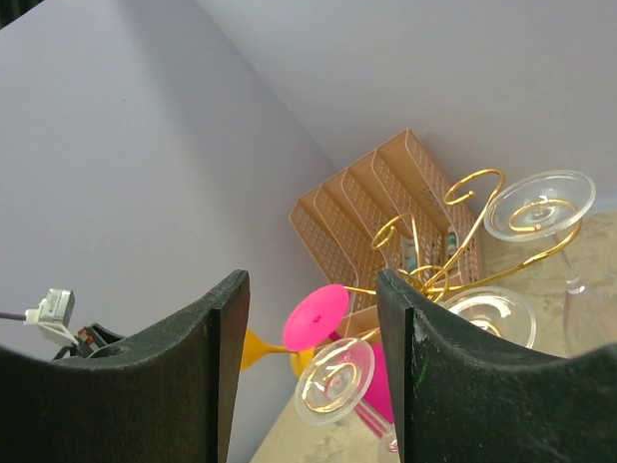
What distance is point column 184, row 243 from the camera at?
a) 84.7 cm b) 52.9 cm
a) 84.7 cm

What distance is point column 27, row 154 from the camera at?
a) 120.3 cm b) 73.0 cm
b) 73.0 cm

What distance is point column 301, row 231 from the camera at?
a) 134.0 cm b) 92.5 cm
b) 92.5 cm

